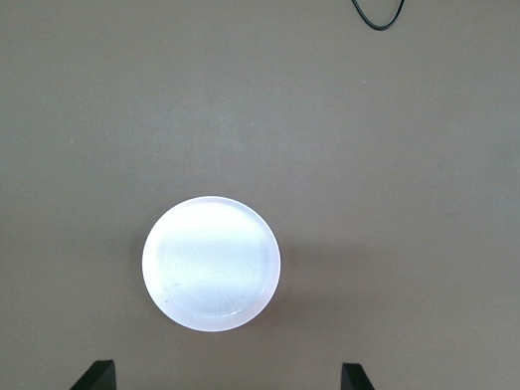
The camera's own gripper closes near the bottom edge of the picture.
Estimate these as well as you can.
[request] side-to-side offset of the pink plate near x=212, y=263 from fingertips
A. 4.7 cm left B. 4.7 cm right
[reply] A
[request] Is the gripper going to be short of the pink plate near x=212, y=263 even after moving 20 cm in the direction it points?
A. Yes B. No
[reply] A
